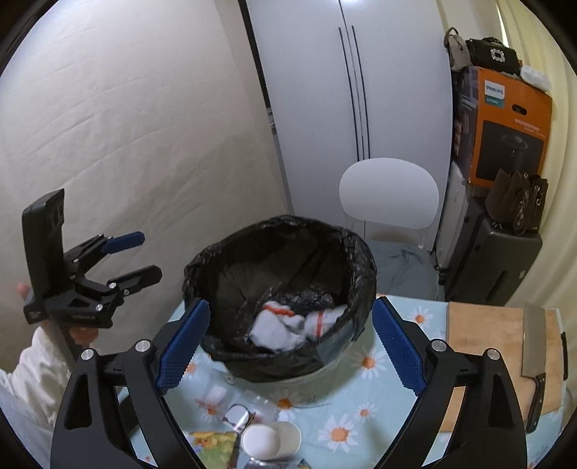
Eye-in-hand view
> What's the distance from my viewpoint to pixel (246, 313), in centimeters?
About 40.3 centimeters
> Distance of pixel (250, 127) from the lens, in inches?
About 29.5 inches
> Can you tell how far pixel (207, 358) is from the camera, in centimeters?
About 37.8 centimeters
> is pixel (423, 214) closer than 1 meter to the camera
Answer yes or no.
Yes
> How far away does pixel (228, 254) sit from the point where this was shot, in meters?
About 0.362 meters
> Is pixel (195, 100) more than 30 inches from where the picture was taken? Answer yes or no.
No
